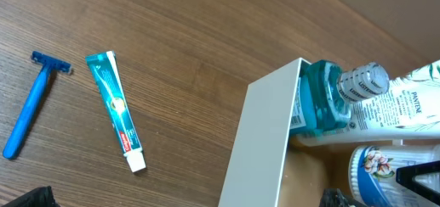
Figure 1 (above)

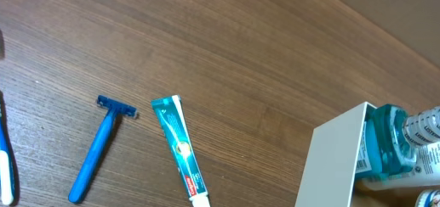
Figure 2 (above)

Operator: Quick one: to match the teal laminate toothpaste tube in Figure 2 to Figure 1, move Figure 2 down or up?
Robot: up
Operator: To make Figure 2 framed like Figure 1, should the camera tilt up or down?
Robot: down
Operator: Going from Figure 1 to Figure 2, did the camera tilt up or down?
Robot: up
